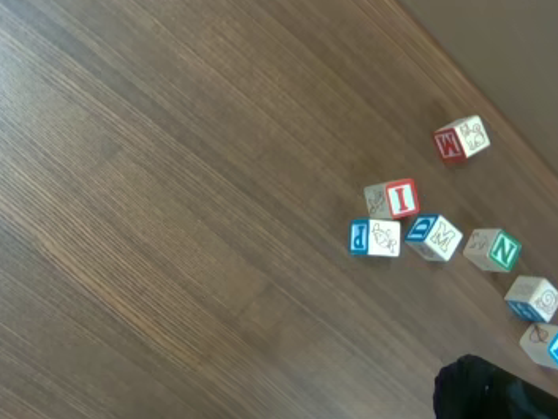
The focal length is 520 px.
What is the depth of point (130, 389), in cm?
39.5
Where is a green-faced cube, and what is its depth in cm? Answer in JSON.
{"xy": [492, 250], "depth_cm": 46.0}
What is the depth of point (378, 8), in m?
0.485
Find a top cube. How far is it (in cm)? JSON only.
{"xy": [460, 138], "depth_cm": 45.9}
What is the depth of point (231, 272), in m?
0.424
